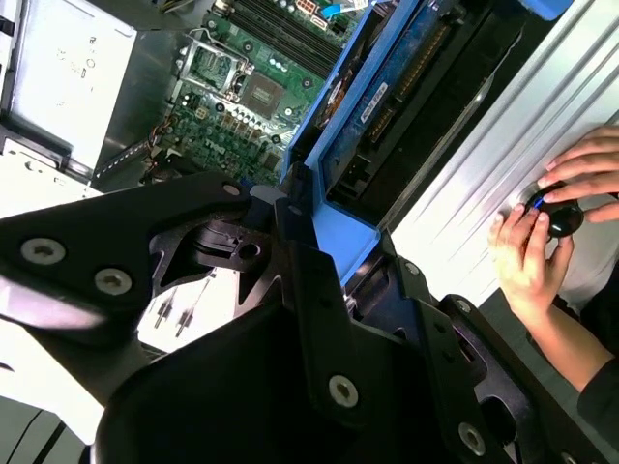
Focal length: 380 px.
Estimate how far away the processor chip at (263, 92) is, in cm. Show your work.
True size ~ 4.2 cm
Endpoints: (253, 112), (270, 79)
Apparent size = sqrt((270 - 253)**2 + (112 - 79)**2) = 37 px
Depth = focal length * true size / apparent size = 380 * 4.2 / 37 = 43.1 cm
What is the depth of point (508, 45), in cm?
12.0
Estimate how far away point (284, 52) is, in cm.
41.7
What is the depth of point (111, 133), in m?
0.34
